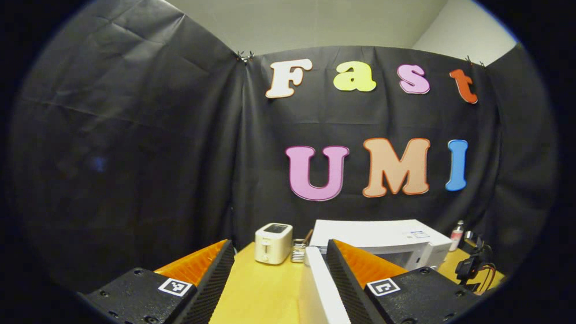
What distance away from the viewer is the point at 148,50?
38.0 cm

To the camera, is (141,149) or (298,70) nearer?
(141,149)

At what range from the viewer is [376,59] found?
0.824 meters

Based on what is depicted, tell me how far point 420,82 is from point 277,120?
842mm

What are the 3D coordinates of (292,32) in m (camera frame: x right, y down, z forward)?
(0.043, -1.136, 1.099)

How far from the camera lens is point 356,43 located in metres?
1.110

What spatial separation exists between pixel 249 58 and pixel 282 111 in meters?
0.591

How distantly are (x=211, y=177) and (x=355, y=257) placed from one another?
0.770 m

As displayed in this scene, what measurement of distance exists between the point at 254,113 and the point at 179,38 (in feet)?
1.972

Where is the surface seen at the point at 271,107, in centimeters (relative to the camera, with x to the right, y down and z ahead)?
(-8.8, -32.7, 93.8)

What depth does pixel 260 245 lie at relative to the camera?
0.578 metres

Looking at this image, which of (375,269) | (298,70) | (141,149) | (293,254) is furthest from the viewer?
(298,70)

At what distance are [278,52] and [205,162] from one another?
92.7 centimetres

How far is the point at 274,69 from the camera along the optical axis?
39.38 inches

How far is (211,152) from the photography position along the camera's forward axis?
2.592 feet

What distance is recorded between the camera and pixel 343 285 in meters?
0.088

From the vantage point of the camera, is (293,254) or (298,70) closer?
(293,254)

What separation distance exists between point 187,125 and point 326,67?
0.804 m

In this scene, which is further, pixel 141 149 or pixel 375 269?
pixel 141 149

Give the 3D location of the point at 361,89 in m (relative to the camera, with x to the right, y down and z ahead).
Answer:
(0.377, -0.415, 0.823)

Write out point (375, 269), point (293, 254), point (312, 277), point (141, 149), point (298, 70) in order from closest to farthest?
point (375, 269)
point (312, 277)
point (141, 149)
point (293, 254)
point (298, 70)

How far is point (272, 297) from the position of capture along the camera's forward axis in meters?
0.382

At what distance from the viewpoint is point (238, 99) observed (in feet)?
3.164
